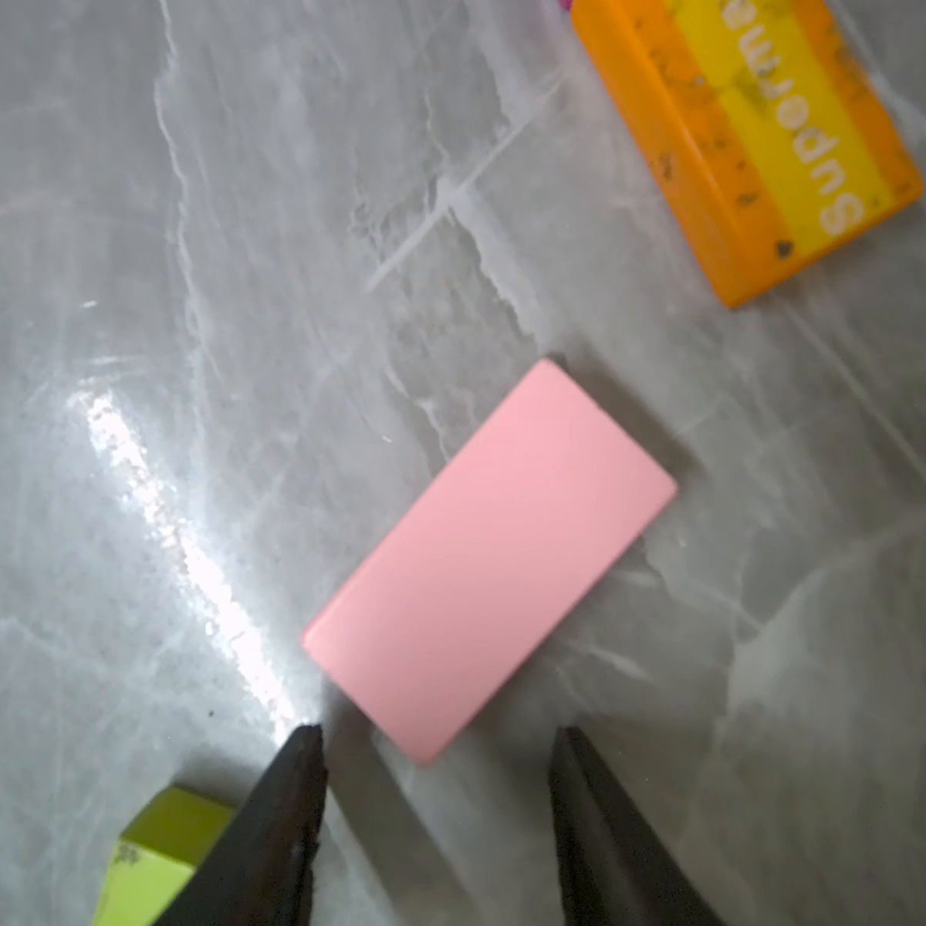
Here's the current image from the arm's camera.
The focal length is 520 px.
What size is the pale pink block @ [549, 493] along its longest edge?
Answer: 59mm
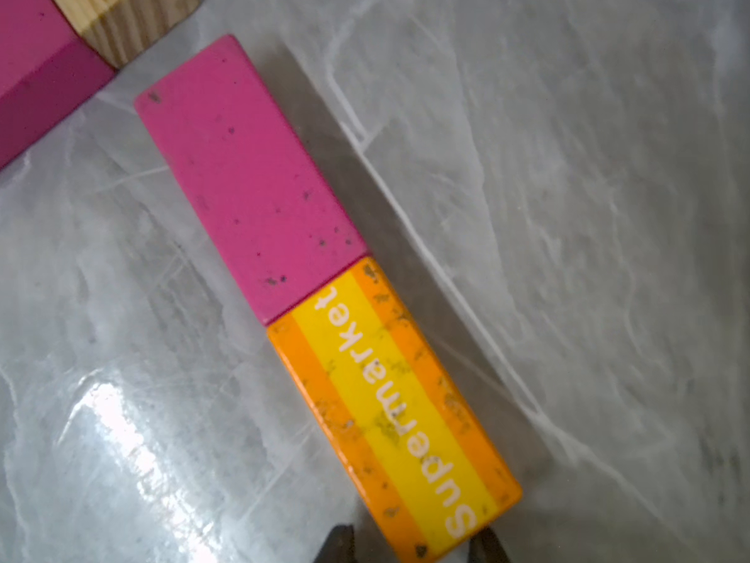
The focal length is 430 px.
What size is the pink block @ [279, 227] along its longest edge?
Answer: 59mm
